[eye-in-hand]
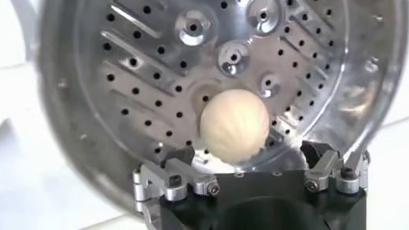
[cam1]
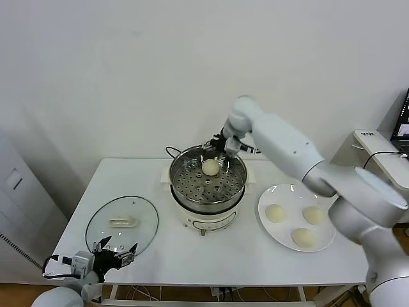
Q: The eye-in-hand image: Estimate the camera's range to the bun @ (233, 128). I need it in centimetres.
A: Close to 23.4 centimetres.
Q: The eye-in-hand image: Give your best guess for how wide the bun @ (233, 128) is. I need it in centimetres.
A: 6.6 centimetres, roughly.
